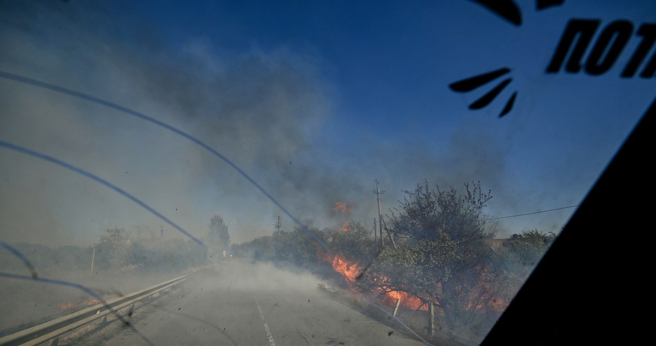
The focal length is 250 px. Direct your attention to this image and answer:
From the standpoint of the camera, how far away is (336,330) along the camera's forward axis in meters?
8.28

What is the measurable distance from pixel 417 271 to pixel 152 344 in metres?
9.23

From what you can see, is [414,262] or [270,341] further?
[414,262]

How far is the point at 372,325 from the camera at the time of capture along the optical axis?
926cm

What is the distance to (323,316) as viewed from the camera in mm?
10180

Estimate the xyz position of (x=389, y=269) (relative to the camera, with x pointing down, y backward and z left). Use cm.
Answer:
(463, -1205, -298)

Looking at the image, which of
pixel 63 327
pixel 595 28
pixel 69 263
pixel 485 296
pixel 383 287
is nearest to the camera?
pixel 595 28

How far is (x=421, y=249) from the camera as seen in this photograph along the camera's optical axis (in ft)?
34.7

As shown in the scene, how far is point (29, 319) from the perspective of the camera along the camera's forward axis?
1048cm

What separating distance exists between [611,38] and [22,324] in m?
16.0

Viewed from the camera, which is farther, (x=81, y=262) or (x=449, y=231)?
(x=81, y=262)

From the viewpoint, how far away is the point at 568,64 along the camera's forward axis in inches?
89.2

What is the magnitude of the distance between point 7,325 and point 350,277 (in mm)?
15862

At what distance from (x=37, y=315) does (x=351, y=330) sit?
45.8 ft

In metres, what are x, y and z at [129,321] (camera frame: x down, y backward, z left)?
(5.40, -9.13, 7.23)

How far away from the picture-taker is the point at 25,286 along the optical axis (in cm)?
1494

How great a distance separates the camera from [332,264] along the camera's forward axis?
22.0 metres

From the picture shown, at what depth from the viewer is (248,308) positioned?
11.4m

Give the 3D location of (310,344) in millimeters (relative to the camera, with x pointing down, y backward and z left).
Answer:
(4693, -6867, 471)

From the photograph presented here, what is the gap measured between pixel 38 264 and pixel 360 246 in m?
27.5

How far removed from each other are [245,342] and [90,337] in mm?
4551

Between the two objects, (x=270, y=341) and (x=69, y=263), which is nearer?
(x=270, y=341)

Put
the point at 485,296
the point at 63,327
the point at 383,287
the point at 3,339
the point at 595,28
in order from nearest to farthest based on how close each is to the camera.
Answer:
the point at 595,28
the point at 3,339
the point at 63,327
the point at 485,296
the point at 383,287
